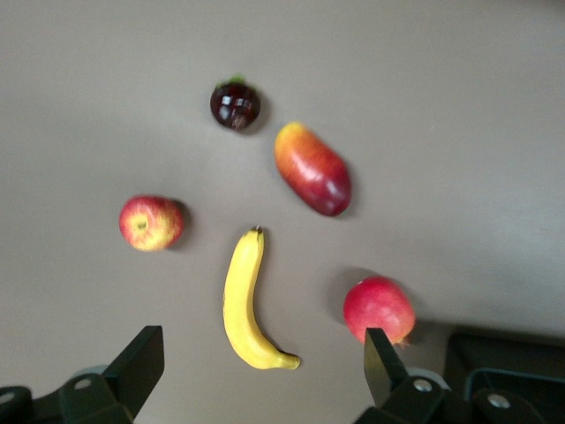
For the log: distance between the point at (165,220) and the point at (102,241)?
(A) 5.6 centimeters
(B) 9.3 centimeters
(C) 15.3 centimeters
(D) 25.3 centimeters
(C)

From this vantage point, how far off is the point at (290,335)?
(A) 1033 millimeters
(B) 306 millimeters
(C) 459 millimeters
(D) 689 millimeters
(C)

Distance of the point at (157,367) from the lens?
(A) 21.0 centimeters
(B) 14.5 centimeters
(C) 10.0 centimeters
(B)

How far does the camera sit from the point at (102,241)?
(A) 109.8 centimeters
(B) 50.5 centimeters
(B)

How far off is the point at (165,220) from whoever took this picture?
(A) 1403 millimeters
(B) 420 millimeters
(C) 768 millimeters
(B)

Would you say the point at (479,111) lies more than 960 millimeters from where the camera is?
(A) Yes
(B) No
(B)

